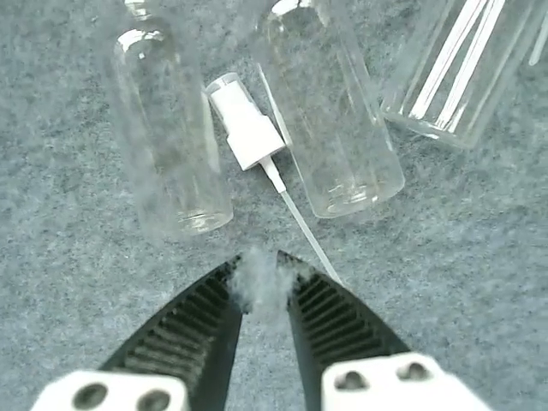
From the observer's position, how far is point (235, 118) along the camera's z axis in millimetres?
174

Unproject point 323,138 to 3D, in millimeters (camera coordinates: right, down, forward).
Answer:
(24, -33, 188)

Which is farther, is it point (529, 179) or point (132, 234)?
point (132, 234)

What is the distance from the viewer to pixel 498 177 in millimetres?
183

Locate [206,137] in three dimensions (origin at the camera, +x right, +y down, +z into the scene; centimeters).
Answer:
(-3.4, -3.4, 19.4)

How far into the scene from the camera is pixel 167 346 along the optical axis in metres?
0.09

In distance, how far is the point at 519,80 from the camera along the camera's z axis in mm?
174

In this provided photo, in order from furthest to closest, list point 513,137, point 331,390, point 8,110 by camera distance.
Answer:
point 8,110 → point 513,137 → point 331,390

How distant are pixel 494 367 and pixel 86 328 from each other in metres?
0.23

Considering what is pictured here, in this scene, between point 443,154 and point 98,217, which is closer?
point 443,154

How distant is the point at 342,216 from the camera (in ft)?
0.64

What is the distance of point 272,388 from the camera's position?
219mm

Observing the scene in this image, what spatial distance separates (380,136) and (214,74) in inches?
3.37

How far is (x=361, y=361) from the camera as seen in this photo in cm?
8.1

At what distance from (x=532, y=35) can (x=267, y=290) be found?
0.16m

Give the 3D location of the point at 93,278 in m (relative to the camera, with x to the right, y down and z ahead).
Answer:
(-0.102, 0.041, 0.219)

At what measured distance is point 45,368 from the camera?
237mm

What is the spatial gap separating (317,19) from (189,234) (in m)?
0.12

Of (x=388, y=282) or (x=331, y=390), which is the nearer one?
(x=331, y=390)

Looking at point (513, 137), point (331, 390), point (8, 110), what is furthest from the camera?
point (8, 110)

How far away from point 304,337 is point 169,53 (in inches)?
6.00

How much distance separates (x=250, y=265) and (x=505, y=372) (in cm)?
16.9

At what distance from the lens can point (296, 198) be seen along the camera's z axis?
196 mm
